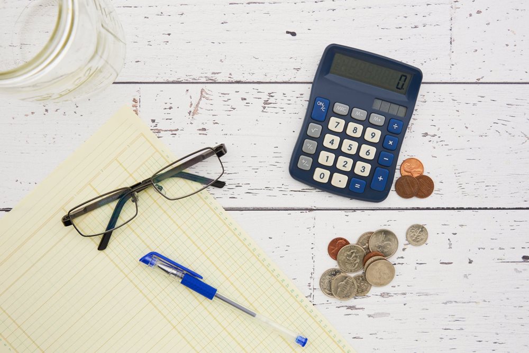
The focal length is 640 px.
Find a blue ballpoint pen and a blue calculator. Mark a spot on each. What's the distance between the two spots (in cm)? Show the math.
Blue ballpoint pen: at (212, 293), depth ≈ 50.5 cm
Blue calculator: at (355, 123), depth ≈ 50.9 cm
Offset across the image ≈ 17.7 cm
Depth offset = 50.9 − 50.5 = 0.4 cm
Straight-line distance = √(offset across the image² + depth offset²) = √(17.7² + 0.4²) = 17.7 cm
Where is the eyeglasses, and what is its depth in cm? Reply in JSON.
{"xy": [162, 182], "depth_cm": 51.6}
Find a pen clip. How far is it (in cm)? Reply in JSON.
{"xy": [166, 261], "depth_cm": 51.0}
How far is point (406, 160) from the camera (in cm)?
52.1
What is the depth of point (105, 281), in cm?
51.6
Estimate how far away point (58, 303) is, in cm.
51.7
